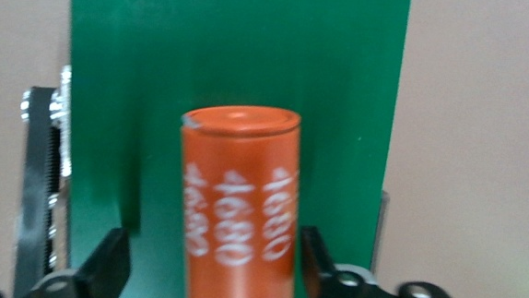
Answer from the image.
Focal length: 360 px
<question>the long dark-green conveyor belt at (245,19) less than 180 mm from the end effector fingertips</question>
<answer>yes</answer>
